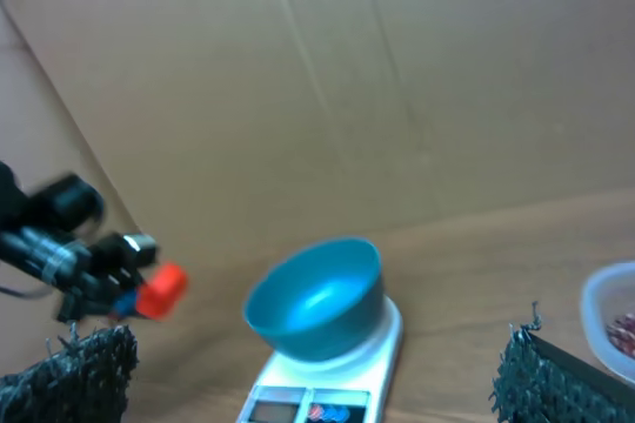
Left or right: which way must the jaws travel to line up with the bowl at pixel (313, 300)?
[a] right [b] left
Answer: [b] left
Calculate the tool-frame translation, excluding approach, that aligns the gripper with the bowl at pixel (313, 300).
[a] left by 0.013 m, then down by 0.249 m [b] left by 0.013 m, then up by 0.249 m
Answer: [a] left by 0.013 m, then down by 0.249 m
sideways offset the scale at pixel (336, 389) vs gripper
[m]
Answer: Right by 0.014 m
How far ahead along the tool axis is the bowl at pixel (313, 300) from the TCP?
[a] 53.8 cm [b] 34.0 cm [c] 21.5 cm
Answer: [b] 34.0 cm
